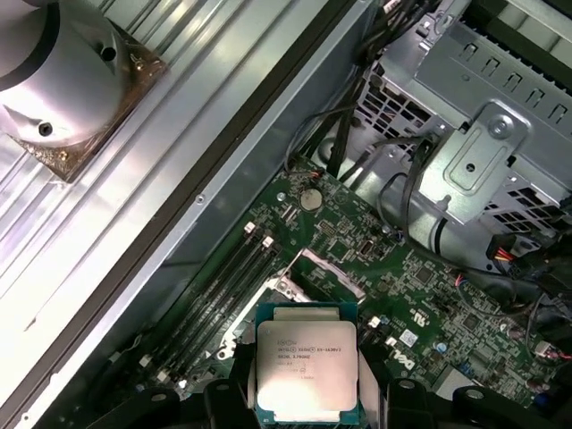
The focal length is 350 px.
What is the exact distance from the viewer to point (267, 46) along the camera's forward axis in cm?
36.9

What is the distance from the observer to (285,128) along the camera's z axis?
0.822ft

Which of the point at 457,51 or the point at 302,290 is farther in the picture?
the point at 302,290

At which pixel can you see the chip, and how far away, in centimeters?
[307,364], 14.5 centimeters

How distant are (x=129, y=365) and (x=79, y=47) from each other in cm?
28.1

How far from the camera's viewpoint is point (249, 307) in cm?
32.0

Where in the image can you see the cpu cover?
(327, 270)

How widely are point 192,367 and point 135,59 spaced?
12.18 inches

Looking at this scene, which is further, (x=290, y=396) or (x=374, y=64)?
(x=374, y=64)

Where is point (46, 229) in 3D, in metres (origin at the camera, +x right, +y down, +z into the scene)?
(-0.246, 0.011, 0.360)

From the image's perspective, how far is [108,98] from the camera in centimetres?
33.7

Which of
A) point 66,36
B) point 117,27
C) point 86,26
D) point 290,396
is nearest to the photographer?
point 290,396

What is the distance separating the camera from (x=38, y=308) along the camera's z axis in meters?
0.354

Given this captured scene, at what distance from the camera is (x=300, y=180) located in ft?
1.084

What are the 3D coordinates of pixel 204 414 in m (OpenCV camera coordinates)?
(-0.023, 0.055, 0.099)

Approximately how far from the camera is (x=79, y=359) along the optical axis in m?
0.175

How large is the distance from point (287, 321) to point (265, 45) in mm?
317

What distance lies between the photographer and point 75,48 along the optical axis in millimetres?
289

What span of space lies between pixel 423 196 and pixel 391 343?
132 mm
